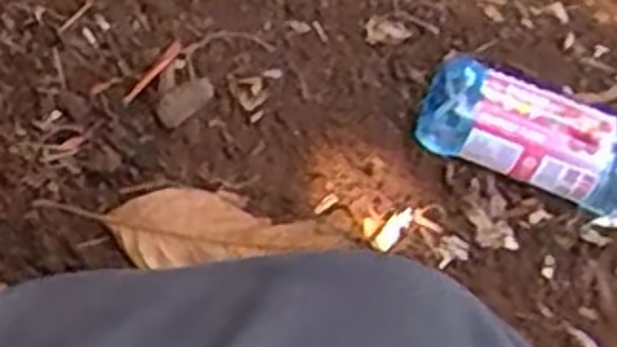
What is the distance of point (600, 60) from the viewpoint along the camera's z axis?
3.079 feet

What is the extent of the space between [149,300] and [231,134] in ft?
1.322

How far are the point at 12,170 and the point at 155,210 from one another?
0.087 meters

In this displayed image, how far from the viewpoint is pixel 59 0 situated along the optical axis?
0.733 m

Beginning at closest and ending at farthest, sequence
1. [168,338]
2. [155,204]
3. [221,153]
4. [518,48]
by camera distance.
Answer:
[168,338], [155,204], [221,153], [518,48]

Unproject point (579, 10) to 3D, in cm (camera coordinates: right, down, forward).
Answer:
(24.6, -14.8, 101.0)

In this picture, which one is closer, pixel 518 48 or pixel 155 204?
pixel 155 204

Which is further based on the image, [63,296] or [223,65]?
[223,65]

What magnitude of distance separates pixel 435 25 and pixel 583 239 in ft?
0.710

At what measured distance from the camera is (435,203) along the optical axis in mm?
733

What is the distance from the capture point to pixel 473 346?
345 millimetres

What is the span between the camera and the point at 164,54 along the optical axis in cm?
73.8

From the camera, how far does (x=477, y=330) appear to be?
35.2cm

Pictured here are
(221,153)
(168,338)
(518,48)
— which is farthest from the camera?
(518,48)

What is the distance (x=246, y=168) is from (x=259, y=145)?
2.8cm

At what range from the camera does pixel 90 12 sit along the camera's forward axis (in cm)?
73.4

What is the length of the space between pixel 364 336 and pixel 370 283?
0.085 feet

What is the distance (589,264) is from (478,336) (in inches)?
16.22

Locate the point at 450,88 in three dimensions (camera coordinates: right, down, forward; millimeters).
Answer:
(96, -58, 752)

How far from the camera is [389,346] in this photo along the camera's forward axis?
0.331 metres

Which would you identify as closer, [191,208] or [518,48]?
[191,208]

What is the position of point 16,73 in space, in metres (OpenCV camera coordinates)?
(-0.185, -0.063, 0.688)

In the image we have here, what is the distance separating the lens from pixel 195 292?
0.328 meters
